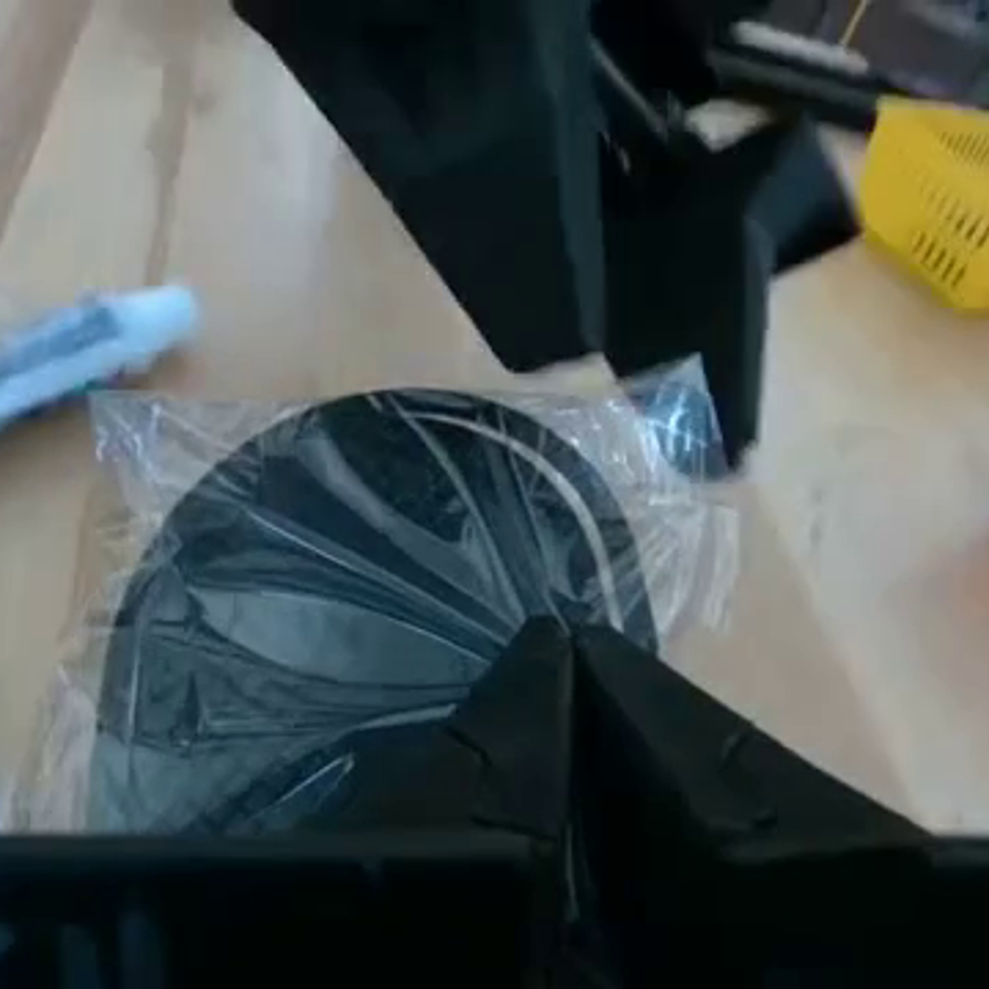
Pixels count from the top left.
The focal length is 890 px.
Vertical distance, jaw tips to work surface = 8 centimeters
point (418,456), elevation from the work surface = 8 centimeters
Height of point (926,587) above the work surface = 0 centimeters
